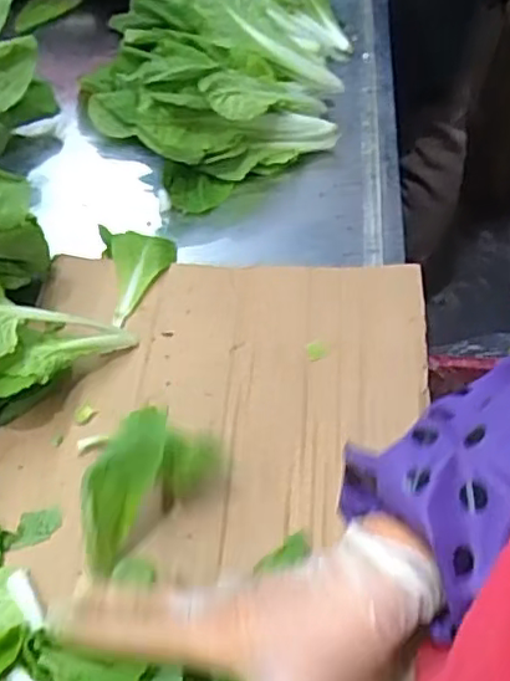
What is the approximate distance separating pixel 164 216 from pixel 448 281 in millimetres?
1089

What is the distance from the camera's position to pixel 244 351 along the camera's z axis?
0.521 meters

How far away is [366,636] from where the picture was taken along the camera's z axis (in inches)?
12.51

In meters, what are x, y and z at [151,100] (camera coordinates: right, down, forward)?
(-0.082, -0.191, 0.574)

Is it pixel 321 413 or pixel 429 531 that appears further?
pixel 321 413

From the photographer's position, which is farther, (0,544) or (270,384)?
(270,384)

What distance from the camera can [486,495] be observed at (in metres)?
0.324

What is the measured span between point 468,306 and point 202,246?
1.114m

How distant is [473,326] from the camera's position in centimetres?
158.0

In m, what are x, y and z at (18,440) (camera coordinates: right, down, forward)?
(-0.152, 0.064, 0.472)

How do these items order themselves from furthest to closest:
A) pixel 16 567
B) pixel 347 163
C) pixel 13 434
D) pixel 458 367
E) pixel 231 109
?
pixel 458 367, pixel 347 163, pixel 231 109, pixel 13 434, pixel 16 567

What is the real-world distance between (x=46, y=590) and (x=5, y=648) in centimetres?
5.1

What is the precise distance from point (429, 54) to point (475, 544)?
946 mm

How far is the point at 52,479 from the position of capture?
1.512 ft

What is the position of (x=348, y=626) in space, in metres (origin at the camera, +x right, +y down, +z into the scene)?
(0.040, 0.121, 0.320)

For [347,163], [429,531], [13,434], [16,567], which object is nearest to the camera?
[429,531]

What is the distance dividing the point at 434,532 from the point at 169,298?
28.5 cm

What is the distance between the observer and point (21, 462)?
1.515ft

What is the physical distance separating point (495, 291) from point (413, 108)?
0.590 meters

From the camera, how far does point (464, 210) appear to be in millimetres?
1541

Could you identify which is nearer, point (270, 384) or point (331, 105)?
point (270, 384)

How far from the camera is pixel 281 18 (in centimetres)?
70.8

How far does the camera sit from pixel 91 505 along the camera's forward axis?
0.399m
